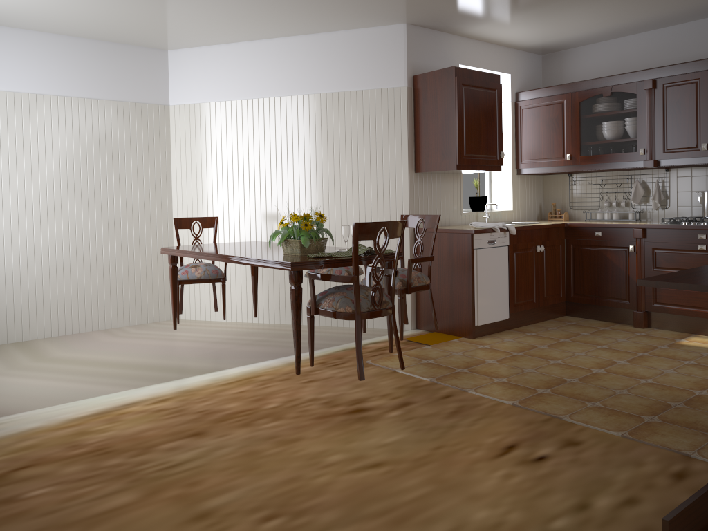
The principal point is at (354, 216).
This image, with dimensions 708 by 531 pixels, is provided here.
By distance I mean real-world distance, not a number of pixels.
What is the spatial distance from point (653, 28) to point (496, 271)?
8.31 feet

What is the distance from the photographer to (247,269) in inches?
211

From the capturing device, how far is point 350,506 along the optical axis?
2.09 metres

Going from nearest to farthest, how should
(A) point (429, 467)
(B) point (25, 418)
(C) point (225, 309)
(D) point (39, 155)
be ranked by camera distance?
(A) point (429, 467), (B) point (25, 418), (C) point (225, 309), (D) point (39, 155)

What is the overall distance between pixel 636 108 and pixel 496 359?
2.44m

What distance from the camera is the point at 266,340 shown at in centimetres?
465

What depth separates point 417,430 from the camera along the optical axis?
2772mm

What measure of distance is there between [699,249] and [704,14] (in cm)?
187

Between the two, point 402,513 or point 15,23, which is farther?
point 15,23

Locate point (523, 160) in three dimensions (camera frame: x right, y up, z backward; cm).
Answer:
(159, 53, -572)

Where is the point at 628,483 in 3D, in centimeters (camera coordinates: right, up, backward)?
(99, -97, -222)

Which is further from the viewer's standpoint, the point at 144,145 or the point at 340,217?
the point at 144,145

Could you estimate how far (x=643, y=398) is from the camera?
3.11 m

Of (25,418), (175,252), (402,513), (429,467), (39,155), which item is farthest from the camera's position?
(39,155)

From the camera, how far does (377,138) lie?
4952 mm

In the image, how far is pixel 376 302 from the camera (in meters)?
2.98

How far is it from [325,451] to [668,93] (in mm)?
3828

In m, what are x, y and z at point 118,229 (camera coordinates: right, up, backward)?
(-2.03, -0.11, -5.27)

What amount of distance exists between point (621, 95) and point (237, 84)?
3.23 metres

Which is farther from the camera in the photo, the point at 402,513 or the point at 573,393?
the point at 573,393

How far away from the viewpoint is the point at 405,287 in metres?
3.68

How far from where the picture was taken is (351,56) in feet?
16.4

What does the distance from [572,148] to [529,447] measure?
339 centimetres
